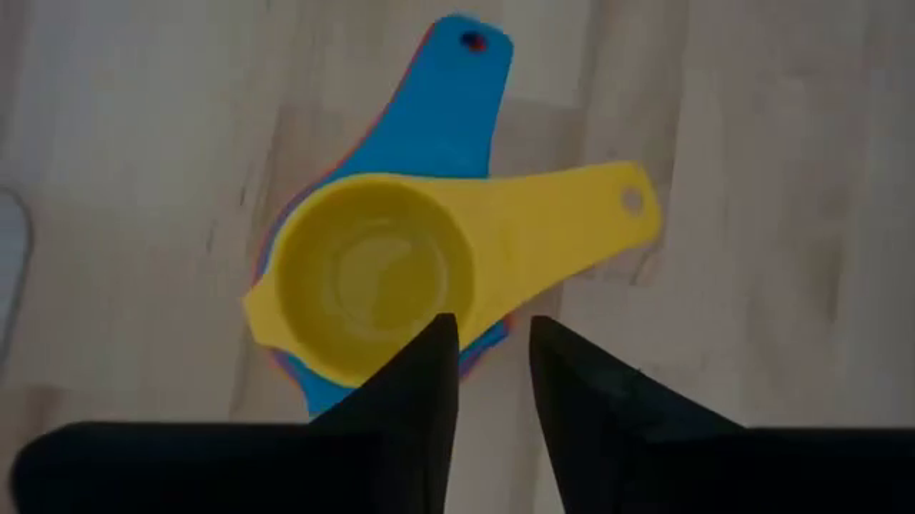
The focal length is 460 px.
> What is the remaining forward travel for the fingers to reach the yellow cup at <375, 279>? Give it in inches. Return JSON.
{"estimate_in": 2.2}
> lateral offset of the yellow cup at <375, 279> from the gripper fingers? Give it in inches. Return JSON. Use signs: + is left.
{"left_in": 1.6}
